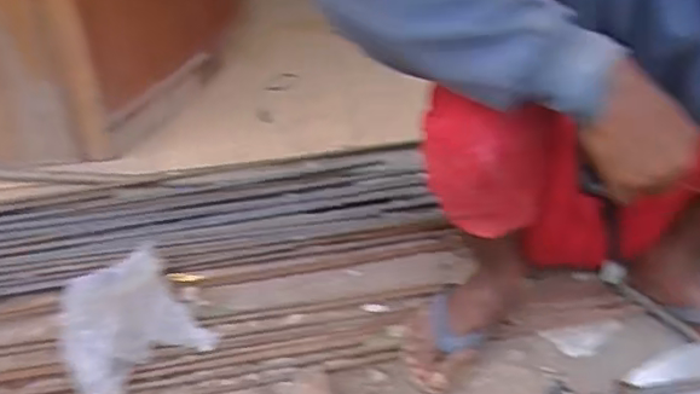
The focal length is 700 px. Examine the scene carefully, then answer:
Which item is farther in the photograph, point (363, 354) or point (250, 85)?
point (250, 85)

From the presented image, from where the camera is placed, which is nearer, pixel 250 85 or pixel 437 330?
pixel 437 330

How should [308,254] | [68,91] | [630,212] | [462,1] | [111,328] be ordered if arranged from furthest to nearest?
1. [68,91]
2. [308,254]
3. [111,328]
4. [630,212]
5. [462,1]

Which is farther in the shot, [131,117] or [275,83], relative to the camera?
[275,83]

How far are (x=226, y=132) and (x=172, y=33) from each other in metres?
0.28

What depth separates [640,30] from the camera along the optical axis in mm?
644

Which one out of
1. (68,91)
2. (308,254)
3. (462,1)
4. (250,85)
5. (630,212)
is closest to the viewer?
(462,1)

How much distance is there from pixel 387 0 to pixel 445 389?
503 mm

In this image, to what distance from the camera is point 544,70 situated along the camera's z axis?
0.52m

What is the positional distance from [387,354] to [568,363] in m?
0.23

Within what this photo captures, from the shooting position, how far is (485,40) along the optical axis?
1.780ft

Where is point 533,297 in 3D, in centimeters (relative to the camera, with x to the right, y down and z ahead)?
(26.5, 14.6, 101.1)

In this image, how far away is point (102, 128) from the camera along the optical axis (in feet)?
4.32

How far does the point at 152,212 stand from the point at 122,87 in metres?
0.30

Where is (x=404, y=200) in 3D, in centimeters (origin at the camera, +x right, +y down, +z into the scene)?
(9.3, 0.5, 119.4)

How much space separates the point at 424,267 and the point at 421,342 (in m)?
0.18

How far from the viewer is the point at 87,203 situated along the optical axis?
4.160 ft

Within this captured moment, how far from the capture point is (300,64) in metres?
1.65

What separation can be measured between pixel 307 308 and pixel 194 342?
0.17 meters

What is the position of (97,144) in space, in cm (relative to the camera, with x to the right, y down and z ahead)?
(-47.5, -9.9, 132.2)

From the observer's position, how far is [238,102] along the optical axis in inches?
59.60

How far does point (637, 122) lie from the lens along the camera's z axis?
0.52 metres

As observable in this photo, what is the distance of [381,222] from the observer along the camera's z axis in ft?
3.78
